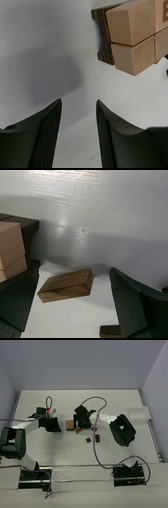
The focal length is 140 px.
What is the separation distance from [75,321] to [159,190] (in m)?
0.190

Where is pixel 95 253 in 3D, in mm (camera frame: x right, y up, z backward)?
(12, 1, -146)

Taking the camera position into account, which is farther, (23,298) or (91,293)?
(91,293)

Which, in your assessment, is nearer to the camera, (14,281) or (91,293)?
(14,281)

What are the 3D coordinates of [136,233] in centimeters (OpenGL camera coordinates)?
(4.8, 1.9, -12.8)

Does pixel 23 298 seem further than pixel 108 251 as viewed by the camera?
No

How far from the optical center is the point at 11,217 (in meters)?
0.143

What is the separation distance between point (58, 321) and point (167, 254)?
174 millimetres

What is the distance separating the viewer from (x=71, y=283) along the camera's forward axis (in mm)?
140

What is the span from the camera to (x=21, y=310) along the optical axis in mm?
106

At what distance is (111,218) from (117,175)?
0.034 m

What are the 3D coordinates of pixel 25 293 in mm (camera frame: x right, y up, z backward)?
(-49, -33, -112)

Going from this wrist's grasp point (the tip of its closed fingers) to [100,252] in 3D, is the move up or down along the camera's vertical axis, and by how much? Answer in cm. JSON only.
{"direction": "up", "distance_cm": 1.9}

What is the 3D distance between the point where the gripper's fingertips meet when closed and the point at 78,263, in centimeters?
1.1

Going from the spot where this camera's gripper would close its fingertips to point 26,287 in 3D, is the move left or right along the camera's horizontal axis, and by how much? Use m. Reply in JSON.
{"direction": "left", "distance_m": 0.038}

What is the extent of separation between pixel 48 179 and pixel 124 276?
10.9cm

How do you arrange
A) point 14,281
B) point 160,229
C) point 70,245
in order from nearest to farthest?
point 14,281
point 160,229
point 70,245

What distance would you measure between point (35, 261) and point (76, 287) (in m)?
0.062

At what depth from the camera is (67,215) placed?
0.441 ft

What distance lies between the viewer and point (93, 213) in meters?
0.129

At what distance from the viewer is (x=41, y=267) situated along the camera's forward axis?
0.170 m

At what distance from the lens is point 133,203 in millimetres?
118

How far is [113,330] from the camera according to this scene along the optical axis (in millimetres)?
182

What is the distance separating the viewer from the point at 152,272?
14.2 cm

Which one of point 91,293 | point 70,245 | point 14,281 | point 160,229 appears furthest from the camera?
point 91,293

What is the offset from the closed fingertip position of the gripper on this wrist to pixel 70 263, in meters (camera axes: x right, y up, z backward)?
(-0.005, 0.007, -0.010)

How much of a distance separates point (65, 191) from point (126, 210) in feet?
0.186
